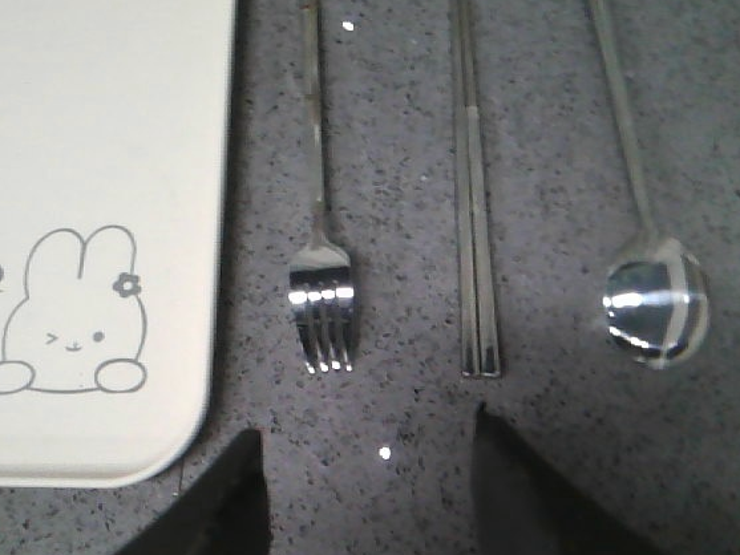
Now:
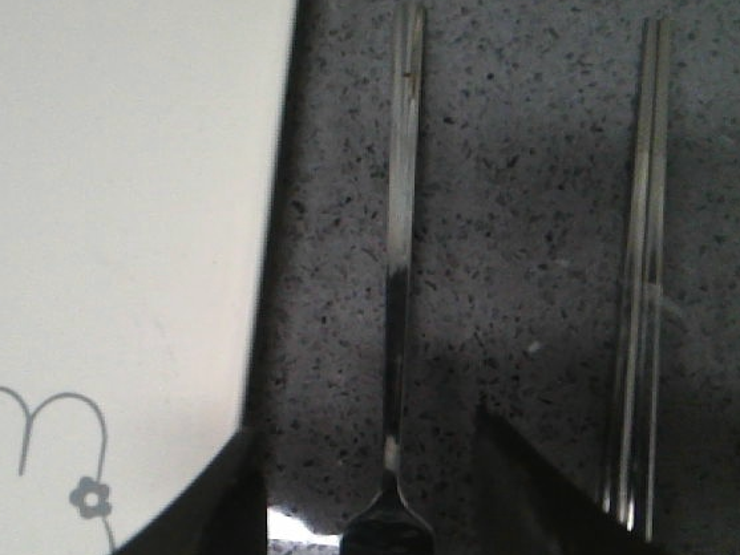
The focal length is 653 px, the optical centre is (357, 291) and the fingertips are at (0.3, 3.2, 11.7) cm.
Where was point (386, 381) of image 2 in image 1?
[315, 191]
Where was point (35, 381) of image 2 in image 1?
[87, 222]
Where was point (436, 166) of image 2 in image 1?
[334, 67]
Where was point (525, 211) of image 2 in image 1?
[391, 84]
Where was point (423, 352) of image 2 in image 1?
[337, 172]
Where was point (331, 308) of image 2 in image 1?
[276, 156]
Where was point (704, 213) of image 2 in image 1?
[500, 68]
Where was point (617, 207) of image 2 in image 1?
[447, 73]
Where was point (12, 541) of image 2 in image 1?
[74, 319]
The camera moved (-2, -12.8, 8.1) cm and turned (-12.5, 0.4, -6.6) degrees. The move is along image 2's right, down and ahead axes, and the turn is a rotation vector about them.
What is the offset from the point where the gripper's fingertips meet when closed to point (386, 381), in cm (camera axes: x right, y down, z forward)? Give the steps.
Same point in image 1: (315, 191)
Lens distortion: small
Corrected for the turn = (315, 191) rotated by (12.5, -0.4, 6.6) degrees = (329, 33)
Disparity in y = 33 - 381 = -348 px
Pixels from centre = 33 - 291 = -258 px
Depth = (focal length · move down - pixels from centre · move ahead) / disparity = (653 · (-12.8) - (-258) · 8.1) / (-348) = (-8358.4 - (-2089.8)) / (-348) = -6268.6 / (-348) = 18.0 cm
Right of the camera = (x - centre x) · depth / focal length = (386 - 357) · 18.0 / 653 = 0.8 cm
Down from the camera = (y - centre y) · depth / focal length = (381 - 291) · 18.0 / 653 = 2.5 cm
Offset = (right, down, depth) - fingertips = (0.8, 2.5, 18.0) - (0.3, 3.2, 11.7) = (0.5, -0.7, 6.3) cm
Between the fingers? no
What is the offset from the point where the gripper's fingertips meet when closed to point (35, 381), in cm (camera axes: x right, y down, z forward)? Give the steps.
Same point in image 1: (87, 222)
Lens distortion: small
Corrected for the turn = (87, 222) rotated by (12.5, -0.4, 6.6) degrees = (86, 38)
Disparity in y = 38 - 381 = -343 px
Pixels from centre = 38 - 291 = -253 px
Depth = (focal length · move down - pixels from centre · move ahead) / disparity = (653 · (-12.8) - (-253) · 8.1) / (-343) = (-8358.4 - (-2049.3)) / (-343) = -6309.1 / (-343) = 18.4 cm
Right of the camera = (x - centre x) · depth / focal length = (35 - 357) · 18.4 / 653 = -9.1 cm
Down from the camera = (y - centre y) · depth / focal length = (381 - 291) · 18.4 / 653 = 2.5 cm
Offset = (right, down, depth) - fingertips = (-9.1, 2.5, 18.4) - (0.3, 3.2, 11.7) = (-9.4, -0.7, 6.7) cm
Between the fingers? no
